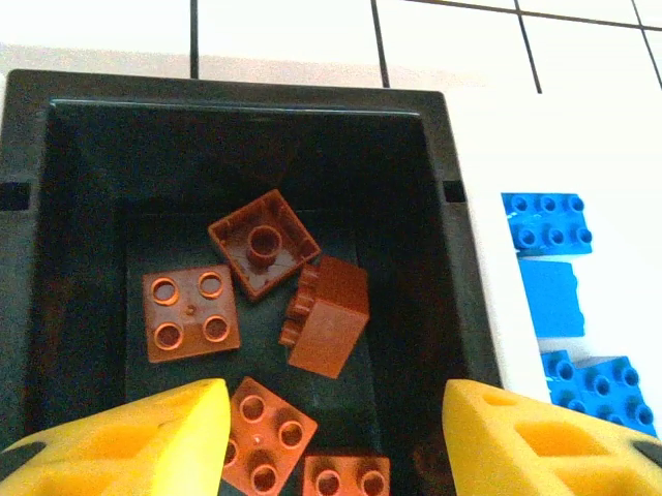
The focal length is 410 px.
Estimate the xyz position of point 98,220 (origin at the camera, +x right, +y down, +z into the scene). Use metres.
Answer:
(-0.073, -0.009, 0.130)

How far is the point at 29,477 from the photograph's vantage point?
5.6 centimetres

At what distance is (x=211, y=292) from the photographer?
14.8 centimetres

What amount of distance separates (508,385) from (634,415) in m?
0.11

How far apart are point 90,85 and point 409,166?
92 millimetres

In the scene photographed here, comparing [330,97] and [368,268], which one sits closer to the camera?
[330,97]

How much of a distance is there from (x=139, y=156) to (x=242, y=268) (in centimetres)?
5.5

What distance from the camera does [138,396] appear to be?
152 millimetres

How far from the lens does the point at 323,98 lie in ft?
0.39

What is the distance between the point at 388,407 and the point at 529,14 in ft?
0.85

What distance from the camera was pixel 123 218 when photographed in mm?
157

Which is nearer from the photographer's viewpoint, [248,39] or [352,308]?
[352,308]

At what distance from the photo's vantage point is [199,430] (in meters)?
0.07

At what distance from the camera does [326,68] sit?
217 millimetres

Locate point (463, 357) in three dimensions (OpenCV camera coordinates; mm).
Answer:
(36, 28, 109)

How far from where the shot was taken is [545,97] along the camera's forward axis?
246 millimetres

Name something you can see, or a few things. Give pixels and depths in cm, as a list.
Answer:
- black bin [310,98]: 11.8 cm

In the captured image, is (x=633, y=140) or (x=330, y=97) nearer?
(x=330, y=97)
